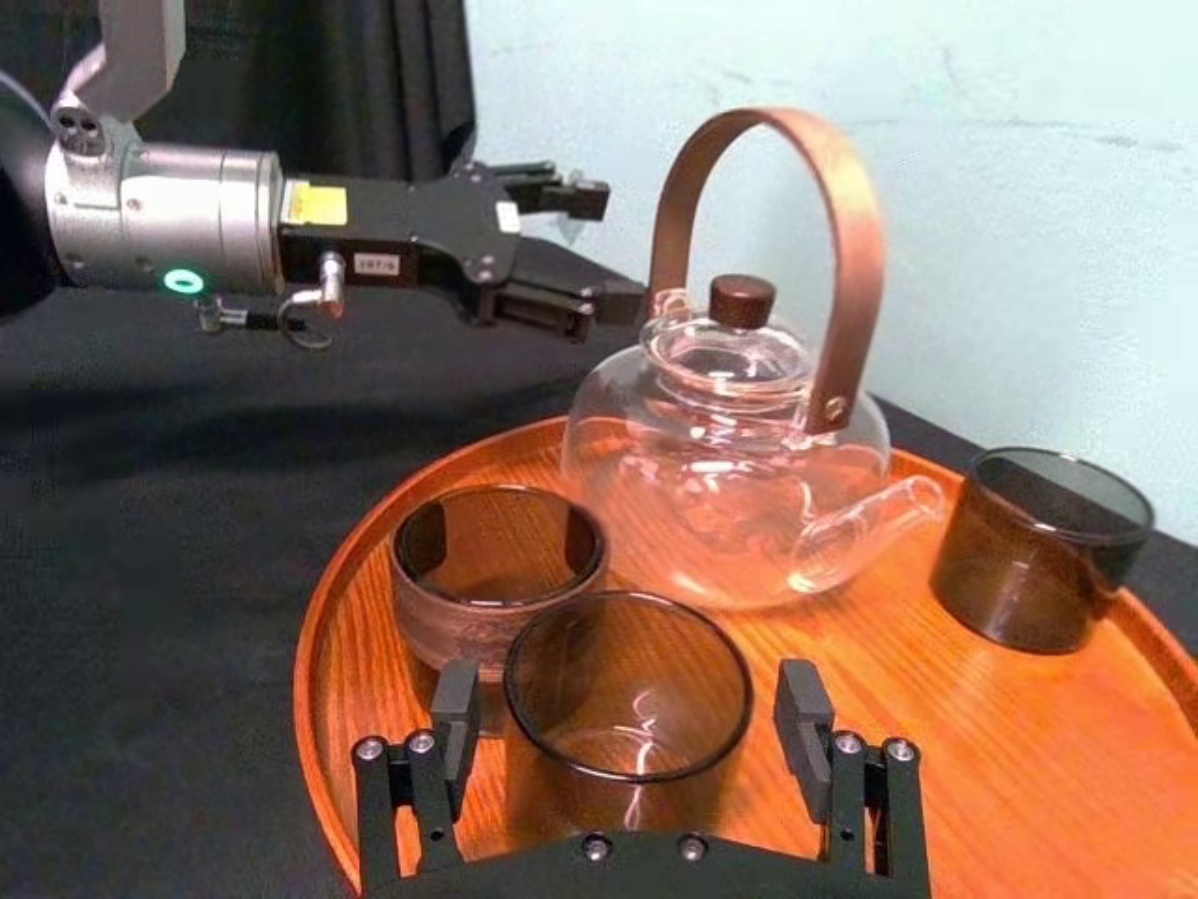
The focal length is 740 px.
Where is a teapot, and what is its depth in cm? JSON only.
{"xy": [725, 448], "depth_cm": 27.9}
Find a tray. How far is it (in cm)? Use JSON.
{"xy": [1058, 768], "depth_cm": 24.8}
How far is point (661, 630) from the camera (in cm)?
20.1
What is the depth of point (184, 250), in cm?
28.2
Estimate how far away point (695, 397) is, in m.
0.289
